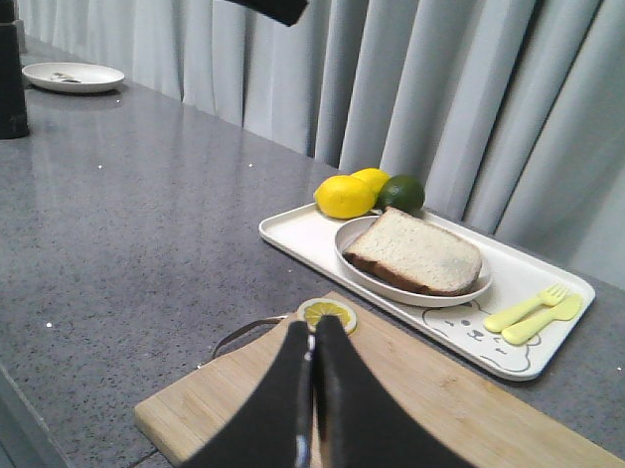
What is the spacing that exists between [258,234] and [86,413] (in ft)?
1.085

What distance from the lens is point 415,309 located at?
54.4 centimetres

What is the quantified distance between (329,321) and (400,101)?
0.750m

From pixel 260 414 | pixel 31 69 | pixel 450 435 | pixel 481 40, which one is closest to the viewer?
pixel 260 414

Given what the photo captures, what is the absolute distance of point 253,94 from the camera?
42.93 inches

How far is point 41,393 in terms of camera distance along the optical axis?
0.381m

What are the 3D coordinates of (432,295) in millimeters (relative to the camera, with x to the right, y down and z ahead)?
(129, 66, 528)

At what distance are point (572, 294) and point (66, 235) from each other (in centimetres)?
62.1

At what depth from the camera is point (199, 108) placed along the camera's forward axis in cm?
120.5

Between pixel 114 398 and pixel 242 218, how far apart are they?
13.79 inches

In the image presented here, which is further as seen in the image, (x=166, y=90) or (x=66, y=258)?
(x=166, y=90)

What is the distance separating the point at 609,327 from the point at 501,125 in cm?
31.8

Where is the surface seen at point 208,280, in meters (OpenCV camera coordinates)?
(-0.116, 0.052, 0.547)

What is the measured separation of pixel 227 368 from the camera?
15.96 inches

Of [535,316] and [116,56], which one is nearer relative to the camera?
[535,316]

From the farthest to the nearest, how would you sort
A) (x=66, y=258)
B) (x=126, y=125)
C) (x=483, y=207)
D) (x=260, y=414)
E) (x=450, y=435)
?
(x=126, y=125) > (x=483, y=207) > (x=66, y=258) > (x=450, y=435) > (x=260, y=414)

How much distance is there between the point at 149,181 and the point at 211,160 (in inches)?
5.84

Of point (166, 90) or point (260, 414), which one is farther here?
point (166, 90)

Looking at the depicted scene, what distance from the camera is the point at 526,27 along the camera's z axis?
671 millimetres

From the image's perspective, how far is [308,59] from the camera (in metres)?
0.942

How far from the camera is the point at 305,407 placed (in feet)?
0.253

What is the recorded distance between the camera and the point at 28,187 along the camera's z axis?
2.280ft

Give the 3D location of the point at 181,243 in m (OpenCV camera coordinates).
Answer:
(-0.163, 0.012, 0.610)
